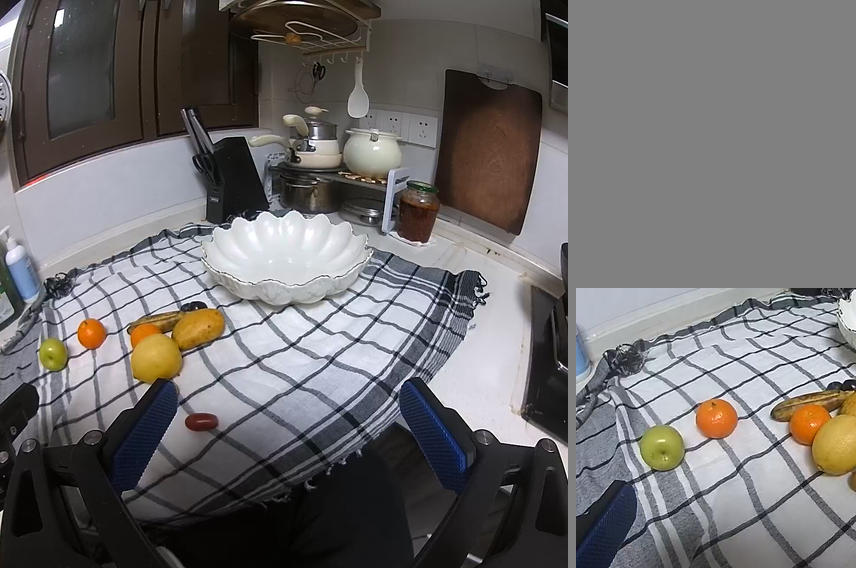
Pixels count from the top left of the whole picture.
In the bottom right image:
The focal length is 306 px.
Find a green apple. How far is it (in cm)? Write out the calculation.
Location: (662, 447)
Opposite edges: (657, 425), (667, 471)
Size in pixels = √((667 − 657)² + (471 − 425)²) = 47 px
Real size ≈ 4.9 cm
Depth = focal length × real size / size in pixels = 306 × 4.9 / 47 = 31.9 cm
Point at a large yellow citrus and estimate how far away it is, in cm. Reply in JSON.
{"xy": [842, 444], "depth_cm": 26.9}
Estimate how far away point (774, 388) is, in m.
0.419
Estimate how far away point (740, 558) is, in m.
0.232
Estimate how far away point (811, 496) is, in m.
0.278
